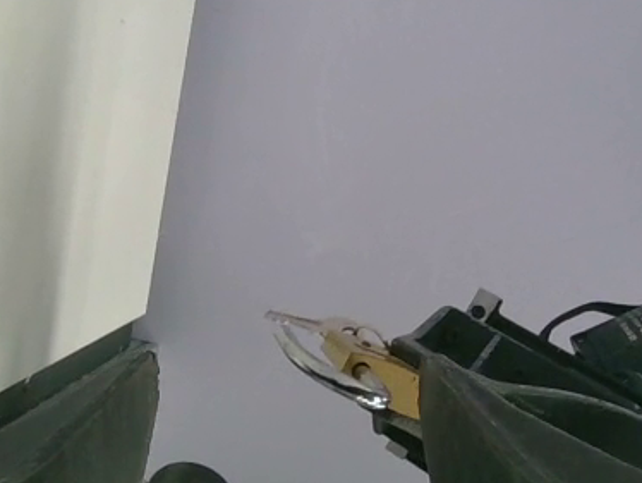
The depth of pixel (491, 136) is 68.2 cm.
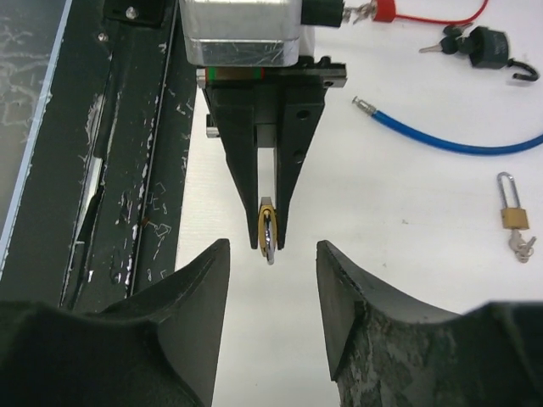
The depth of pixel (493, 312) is 3.4 cm.
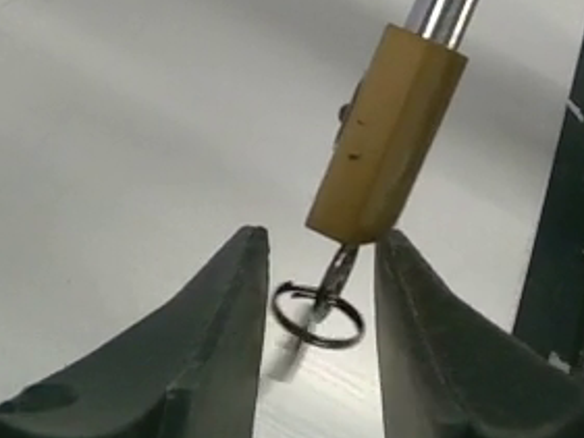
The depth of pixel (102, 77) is 31.9 cm.
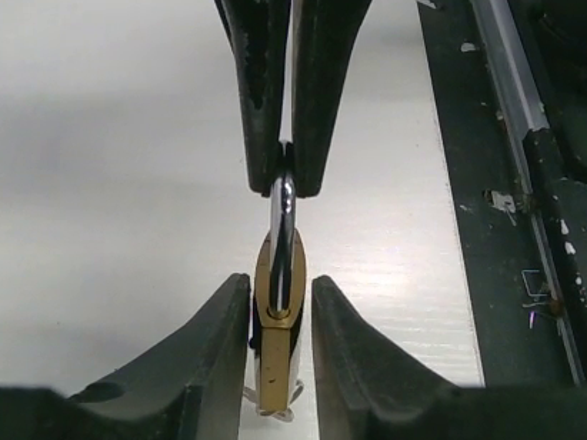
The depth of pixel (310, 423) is 18.5 cm.
